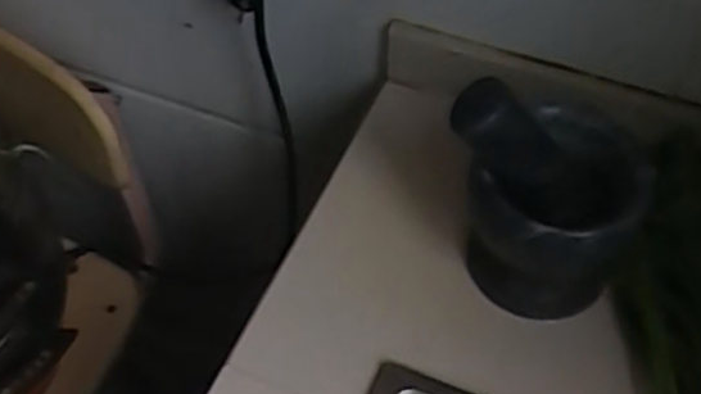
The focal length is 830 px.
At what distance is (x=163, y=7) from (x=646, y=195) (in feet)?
1.575

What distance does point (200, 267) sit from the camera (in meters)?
0.975

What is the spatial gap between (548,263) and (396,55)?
259 millimetres

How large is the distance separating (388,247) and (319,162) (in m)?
0.255

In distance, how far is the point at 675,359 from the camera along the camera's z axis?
0.544 meters

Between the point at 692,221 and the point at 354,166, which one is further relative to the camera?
the point at 354,166

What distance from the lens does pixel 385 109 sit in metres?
0.713

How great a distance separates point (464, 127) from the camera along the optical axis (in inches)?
19.00

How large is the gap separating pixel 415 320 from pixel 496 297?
0.059 m

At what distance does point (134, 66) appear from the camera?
34.06 inches

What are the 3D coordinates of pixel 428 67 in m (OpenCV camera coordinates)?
(0.063, -0.106, 0.680)

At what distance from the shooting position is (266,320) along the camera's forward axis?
0.581 meters

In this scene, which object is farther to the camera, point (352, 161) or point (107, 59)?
point (107, 59)

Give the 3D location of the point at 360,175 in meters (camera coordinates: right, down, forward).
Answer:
(0.008, -0.017, 0.661)

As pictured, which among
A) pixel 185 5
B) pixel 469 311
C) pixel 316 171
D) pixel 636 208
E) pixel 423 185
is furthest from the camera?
pixel 316 171

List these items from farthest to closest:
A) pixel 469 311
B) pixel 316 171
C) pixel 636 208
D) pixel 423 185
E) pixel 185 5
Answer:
pixel 316 171 → pixel 185 5 → pixel 423 185 → pixel 469 311 → pixel 636 208

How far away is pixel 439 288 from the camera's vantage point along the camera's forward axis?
1.926 ft

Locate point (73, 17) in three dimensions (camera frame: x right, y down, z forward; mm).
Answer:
(-287, -186, 866)

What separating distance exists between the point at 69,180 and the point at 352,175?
331 millimetres

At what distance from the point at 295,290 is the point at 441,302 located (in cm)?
10.3

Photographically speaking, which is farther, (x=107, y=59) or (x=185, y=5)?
(x=107, y=59)

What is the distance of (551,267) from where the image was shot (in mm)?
521

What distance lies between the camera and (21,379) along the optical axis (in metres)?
0.704
